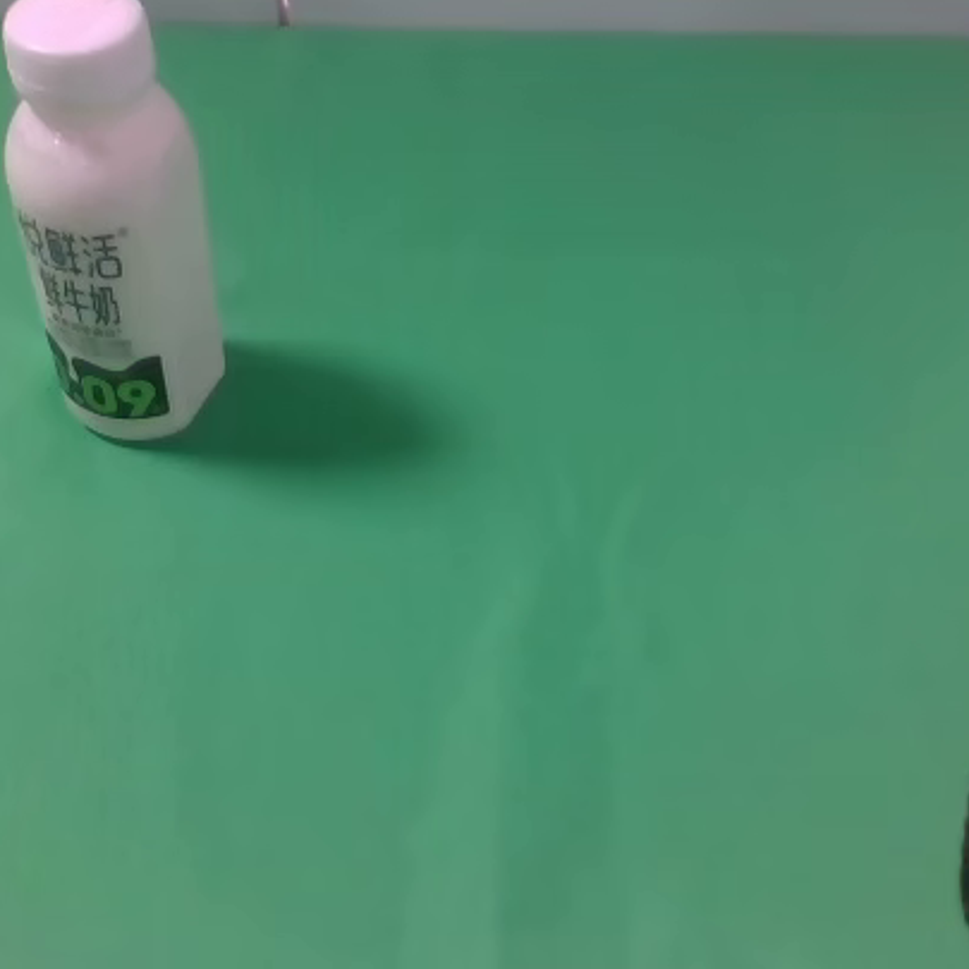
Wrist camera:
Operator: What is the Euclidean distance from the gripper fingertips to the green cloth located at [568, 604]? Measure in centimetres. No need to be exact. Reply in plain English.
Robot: Around 34 centimeters to the green cloth located at [568, 604].
